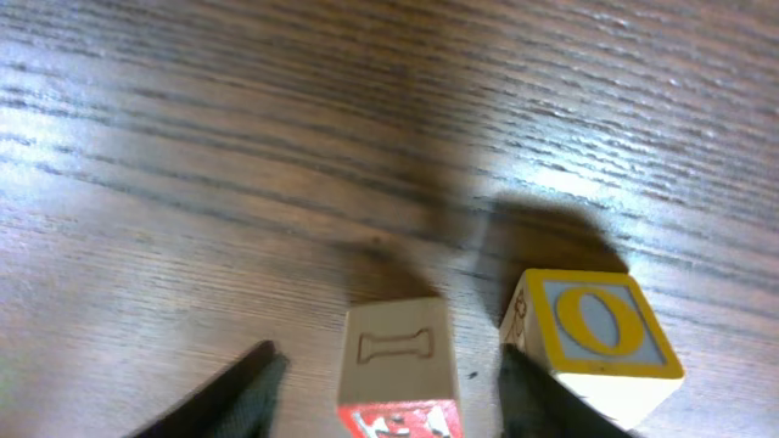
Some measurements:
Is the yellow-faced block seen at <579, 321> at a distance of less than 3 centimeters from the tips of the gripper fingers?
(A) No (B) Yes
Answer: A
